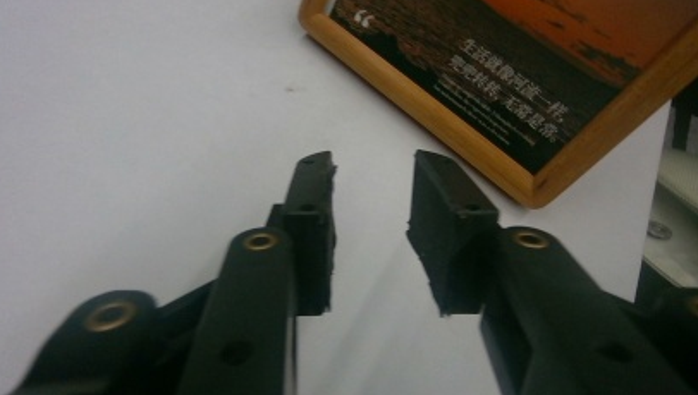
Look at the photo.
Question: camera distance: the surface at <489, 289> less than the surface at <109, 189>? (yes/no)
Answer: Yes

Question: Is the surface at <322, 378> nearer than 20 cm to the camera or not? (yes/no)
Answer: Yes

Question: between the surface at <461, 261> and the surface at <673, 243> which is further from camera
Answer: surface at <673, 243>

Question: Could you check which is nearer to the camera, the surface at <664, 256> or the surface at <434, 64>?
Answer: surface at <434, 64>

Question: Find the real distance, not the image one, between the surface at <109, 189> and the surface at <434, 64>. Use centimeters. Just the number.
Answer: 16.5

